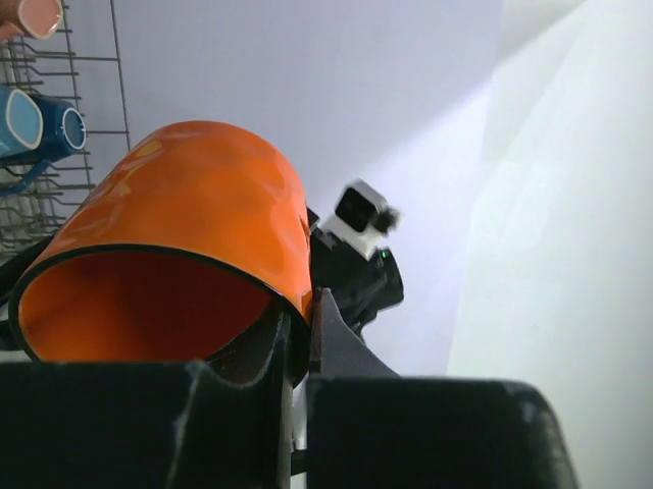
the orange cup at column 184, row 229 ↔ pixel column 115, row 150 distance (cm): 72.6
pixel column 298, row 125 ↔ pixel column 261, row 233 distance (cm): 68.8
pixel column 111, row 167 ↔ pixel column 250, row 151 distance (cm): 69.5
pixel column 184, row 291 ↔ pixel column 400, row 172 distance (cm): 72.4
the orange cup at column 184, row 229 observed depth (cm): 10.8
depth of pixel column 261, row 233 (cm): 12.2
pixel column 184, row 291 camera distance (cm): 17.0
